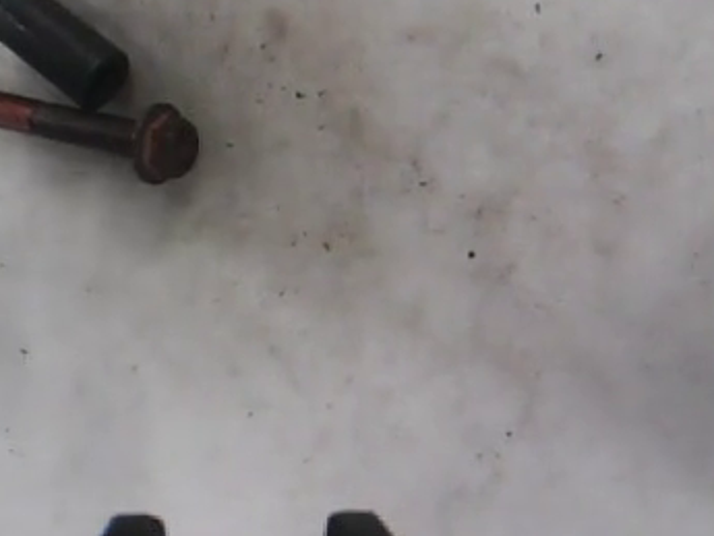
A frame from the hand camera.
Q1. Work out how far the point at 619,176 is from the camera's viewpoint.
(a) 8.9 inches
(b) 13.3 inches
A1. a

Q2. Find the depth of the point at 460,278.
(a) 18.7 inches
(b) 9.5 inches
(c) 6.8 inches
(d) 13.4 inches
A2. b

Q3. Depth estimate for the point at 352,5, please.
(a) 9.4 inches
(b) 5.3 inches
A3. a

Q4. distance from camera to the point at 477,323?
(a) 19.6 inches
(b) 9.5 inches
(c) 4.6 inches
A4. b

